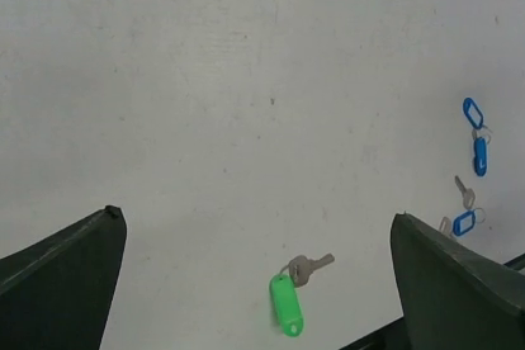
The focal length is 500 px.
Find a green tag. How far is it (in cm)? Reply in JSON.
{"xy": [283, 292], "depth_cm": 38.7}
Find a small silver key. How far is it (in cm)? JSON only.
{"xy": [303, 266], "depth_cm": 41.0}
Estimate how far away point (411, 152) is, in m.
0.509
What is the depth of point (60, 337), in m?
0.107
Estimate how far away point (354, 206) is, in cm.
45.2
